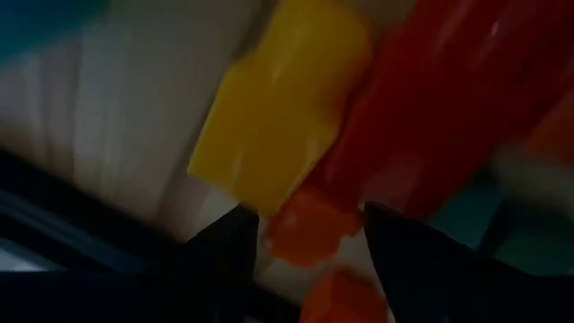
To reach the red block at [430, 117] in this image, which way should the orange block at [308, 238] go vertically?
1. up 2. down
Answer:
1
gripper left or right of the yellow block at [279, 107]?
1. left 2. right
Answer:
2
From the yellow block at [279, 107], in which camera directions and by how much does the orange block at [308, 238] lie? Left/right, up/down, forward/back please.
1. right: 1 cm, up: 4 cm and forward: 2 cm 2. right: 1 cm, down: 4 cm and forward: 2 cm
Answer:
2
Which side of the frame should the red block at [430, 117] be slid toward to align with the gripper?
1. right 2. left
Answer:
2
